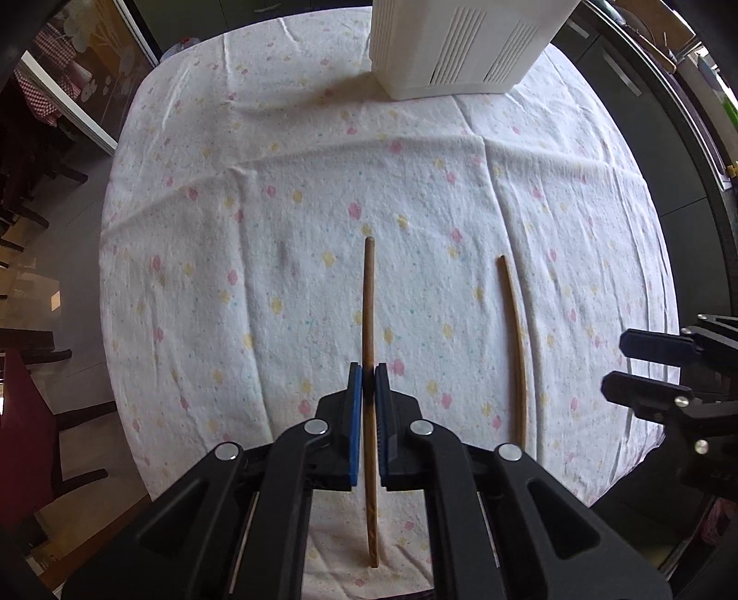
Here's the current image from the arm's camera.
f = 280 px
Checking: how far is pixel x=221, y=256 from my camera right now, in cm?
It's 16.5 cm away.
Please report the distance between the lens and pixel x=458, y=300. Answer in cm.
About 17.3 cm.
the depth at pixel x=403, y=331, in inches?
6.6 in from the camera.
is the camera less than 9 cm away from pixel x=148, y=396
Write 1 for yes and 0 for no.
0
